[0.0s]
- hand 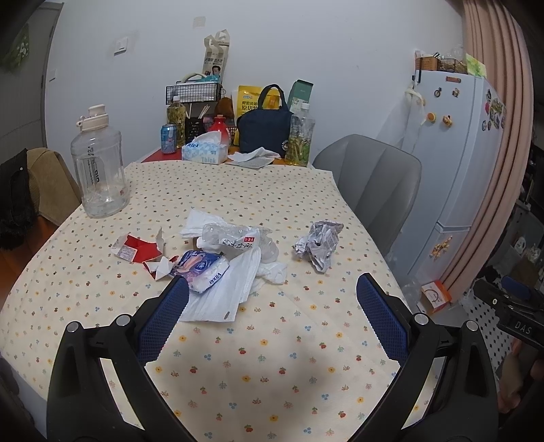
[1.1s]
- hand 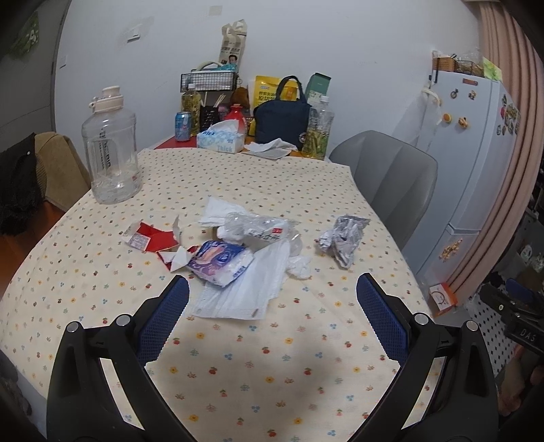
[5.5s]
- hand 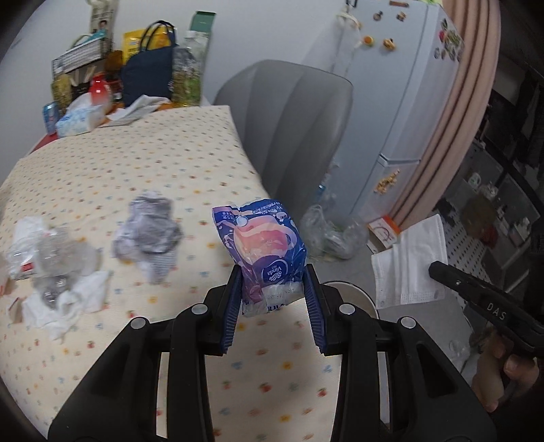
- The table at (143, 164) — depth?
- 28.3 centimetres
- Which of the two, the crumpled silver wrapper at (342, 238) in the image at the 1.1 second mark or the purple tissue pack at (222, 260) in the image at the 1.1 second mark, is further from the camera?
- The crumpled silver wrapper
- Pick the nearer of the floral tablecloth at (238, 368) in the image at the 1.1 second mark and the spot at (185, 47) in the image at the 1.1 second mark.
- The floral tablecloth at (238, 368) in the image at the 1.1 second mark
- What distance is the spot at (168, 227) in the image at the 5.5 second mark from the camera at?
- 16.7 centimetres
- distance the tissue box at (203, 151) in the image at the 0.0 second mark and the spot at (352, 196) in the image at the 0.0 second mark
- 59.6 centimetres
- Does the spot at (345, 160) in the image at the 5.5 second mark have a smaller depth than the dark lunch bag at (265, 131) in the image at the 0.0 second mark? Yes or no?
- No
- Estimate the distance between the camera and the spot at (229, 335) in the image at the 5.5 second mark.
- 7.4 centimetres
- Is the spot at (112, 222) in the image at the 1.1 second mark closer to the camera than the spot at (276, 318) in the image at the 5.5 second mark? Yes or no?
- No
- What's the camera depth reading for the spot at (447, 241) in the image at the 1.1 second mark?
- 83.1 centimetres
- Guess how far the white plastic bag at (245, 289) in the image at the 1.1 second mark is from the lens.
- 19.5 centimetres
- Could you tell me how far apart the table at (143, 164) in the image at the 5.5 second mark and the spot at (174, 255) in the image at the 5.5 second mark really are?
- 19.2 centimetres
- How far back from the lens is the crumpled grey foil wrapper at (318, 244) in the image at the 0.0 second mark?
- 29.9 centimetres
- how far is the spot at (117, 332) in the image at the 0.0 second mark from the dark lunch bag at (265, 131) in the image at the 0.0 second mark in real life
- 77.3 centimetres
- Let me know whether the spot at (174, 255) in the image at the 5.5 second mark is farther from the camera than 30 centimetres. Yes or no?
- No
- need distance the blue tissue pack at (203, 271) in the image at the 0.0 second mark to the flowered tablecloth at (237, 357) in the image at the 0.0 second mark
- 10.3 centimetres
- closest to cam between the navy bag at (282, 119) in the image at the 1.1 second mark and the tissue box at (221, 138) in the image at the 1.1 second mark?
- The tissue box
